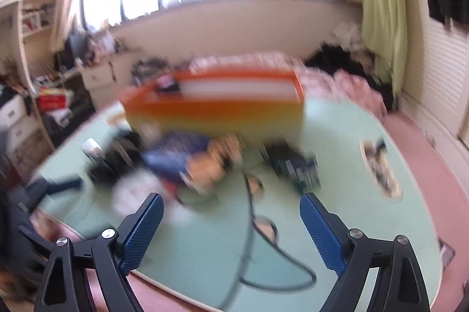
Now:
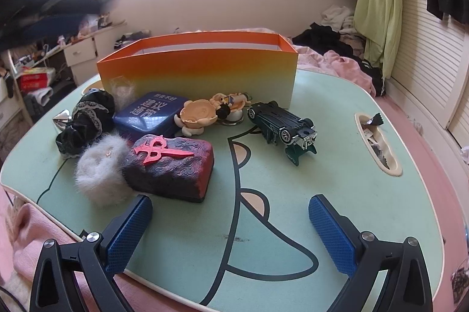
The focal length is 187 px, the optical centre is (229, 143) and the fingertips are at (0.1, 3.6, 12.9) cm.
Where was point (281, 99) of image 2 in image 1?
[290, 134]
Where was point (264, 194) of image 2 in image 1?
[274, 222]
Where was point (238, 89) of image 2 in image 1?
[251, 128]
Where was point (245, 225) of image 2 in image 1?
[256, 247]
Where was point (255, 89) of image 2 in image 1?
[266, 127]
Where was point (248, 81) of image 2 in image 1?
[261, 120]
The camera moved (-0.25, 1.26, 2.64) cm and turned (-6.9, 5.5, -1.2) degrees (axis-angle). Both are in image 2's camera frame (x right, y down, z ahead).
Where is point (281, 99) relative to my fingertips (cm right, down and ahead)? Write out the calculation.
In image 1: (290, 134)
Lens distortion: too large to triangulate
Depth by eye: about 21.7 cm
Right of the camera: about 6.4 cm
Down from the camera: about -5.4 cm
Offset = (right, down, depth) - fingertips = (6.4, -5.4, 21.7) - (0.1, 3.6, 12.9) = (6.3, -9.0, 8.8) cm
Is that point where the fingertips would close? no
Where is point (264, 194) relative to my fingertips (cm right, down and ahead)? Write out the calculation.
In image 1: (274, 222)
Lens distortion: too large to triangulate
Depth by eye: about 13.1 cm
Right of the camera: about 2.6 cm
Down from the camera: about 3.7 cm
Offset = (right, down, depth) - fingertips = (2.6, 3.7, 13.1) - (0.1, 3.6, 12.9) = (2.5, 0.1, 0.2) cm
Is that point where the fingertips would close? maybe
